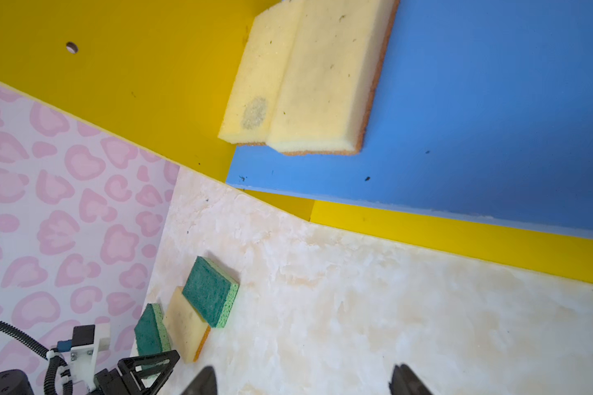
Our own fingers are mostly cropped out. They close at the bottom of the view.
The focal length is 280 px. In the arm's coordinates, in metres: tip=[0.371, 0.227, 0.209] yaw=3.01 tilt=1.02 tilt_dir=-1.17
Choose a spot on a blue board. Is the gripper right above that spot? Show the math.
Blue board: pixel (534, 122)
Spot straight below the gripper: (448, 352)
Gap right in the picture ≈ 0.084 m
Gap up in the picture ≈ 0.092 m
Picture right, in the arm's axes = (cos(yaw), sin(yaw)) = (cos(3.01), sin(3.01)) = (-0.991, 0.131)
Picture up, in the arm's axes = (-sin(yaw), cos(yaw)) = (-0.131, -0.991)
Move = gap right × picture right + gap up × picture up = 0.084 × (-0.991, 0.131) + 0.092 × (-0.131, -0.991) = (-0.095, -0.080) m
New position = tip + move = (0.371, 0.227) + (-0.095, -0.080) = (0.276, 0.147) m
Length of the move = √((-0.095)² + (-0.080)²) = 0.124 m
Lined up (within 0.02 m)? 0.124 ≥ 0.02, so no
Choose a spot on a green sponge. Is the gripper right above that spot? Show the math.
Green sponge: pixel (211, 288)
Spot straight below the gripper: (448, 352)
Gap right in the picture ≈ -0.330 m
Gap up in the picture ≈ 0.079 m
Picture right, in the arm's axes = (cos(yaw), sin(yaw)) = (cos(3.01), sin(3.01)) = (-0.991, 0.131)
Picture up, in the arm's axes = (-sin(yaw), cos(yaw)) = (-0.131, -0.991)
Move = gap right × picture right + gap up × picture up = -0.330 × (-0.991, 0.131) + 0.079 × (-0.131, -0.991) = (0.317, -0.122) m
New position = tip + move = (0.371, 0.227) + (0.317, -0.122) = (0.688, 0.105) m
Length of the move = √(0.317² + (-0.122)²) = 0.340 m
Lined up (within 0.02 m)? 0.340 ≥ 0.02, so no
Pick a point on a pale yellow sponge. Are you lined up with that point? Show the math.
Pale yellow sponge: pixel (273, 32)
Spot straight below the gripper: (448, 352)
Gap right in the picture ≈ -0.052 m
Gap up in the picture ≈ 0.234 m
Picture right, in the arm's axes = (cos(yaw), sin(yaw)) = (cos(3.01), sin(3.01)) = (-0.991, 0.131)
Picture up, in the arm's axes = (-sin(yaw), cos(yaw)) = (-0.131, -0.991)
Move = gap right × picture right + gap up × picture up = -0.052 × (-0.991, 0.131) + 0.234 × (-0.131, -0.991) = (0.021, -0.239) m
New position = tip + move = (0.371, 0.227) + (0.021, -0.239) = (0.392, -0.012) m
Length of the move = √(0.021² + (-0.239)²) = 0.240 m
Lined up (within 0.02 m)? 0.240 ≥ 0.02, so no
